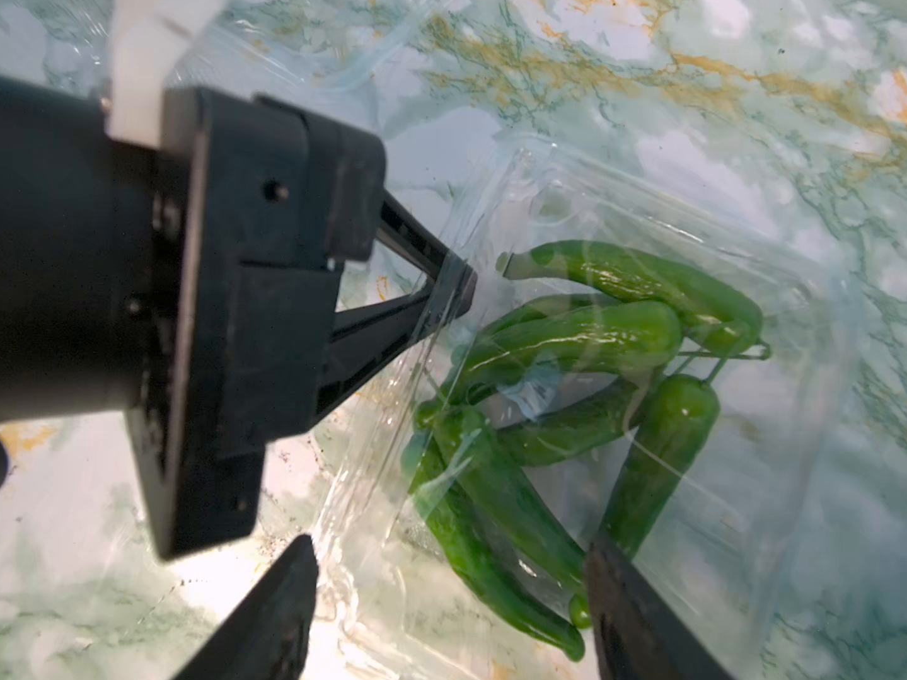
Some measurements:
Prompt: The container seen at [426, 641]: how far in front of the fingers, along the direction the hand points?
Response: approx. 1.7in

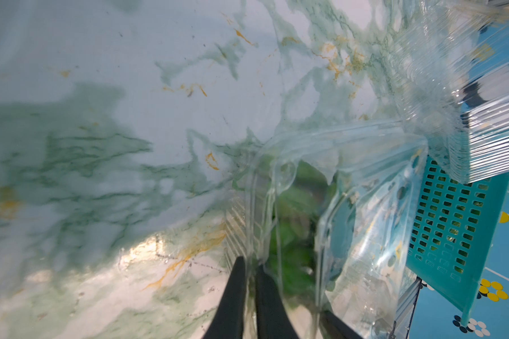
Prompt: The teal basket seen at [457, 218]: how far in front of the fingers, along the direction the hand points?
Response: approx. 5.3in

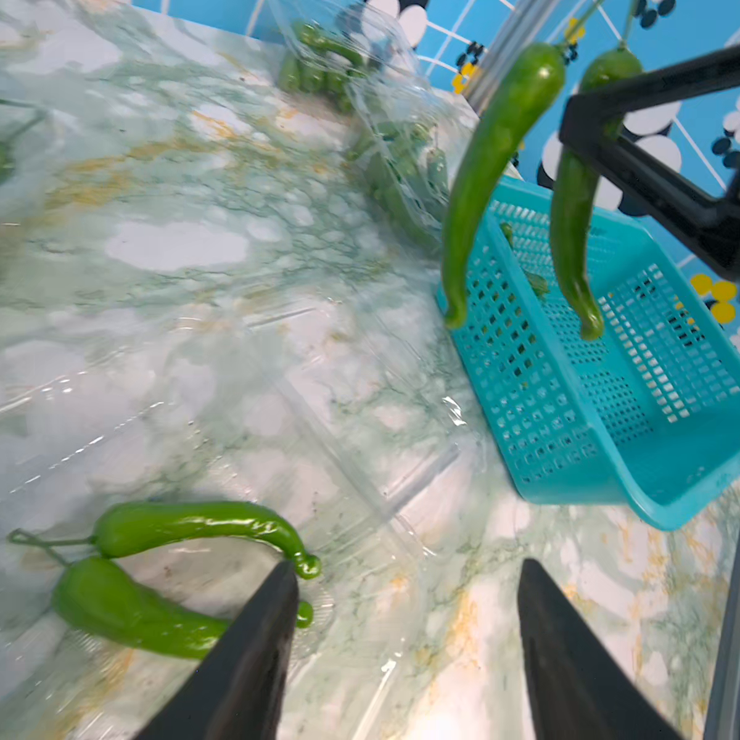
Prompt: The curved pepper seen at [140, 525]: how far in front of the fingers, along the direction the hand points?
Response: approx. 2.4in

